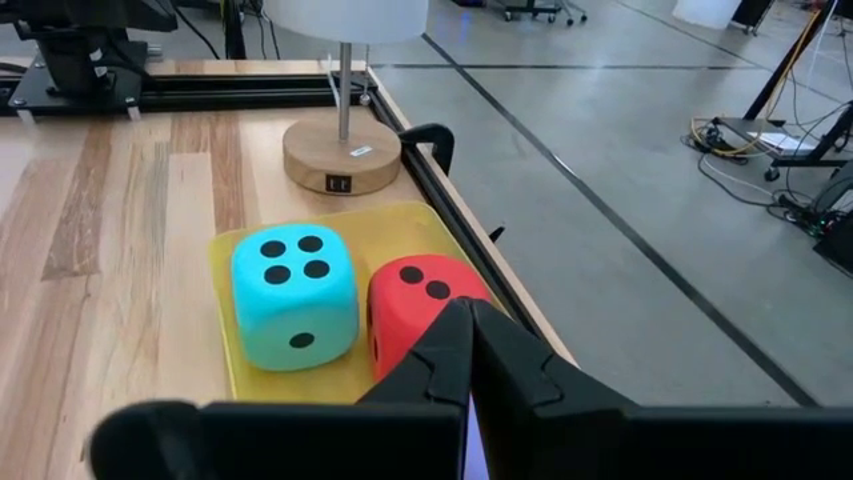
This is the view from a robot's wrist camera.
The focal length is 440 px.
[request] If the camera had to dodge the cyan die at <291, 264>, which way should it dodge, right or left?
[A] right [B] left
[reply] A
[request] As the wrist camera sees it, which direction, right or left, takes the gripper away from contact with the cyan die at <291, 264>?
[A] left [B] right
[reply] B
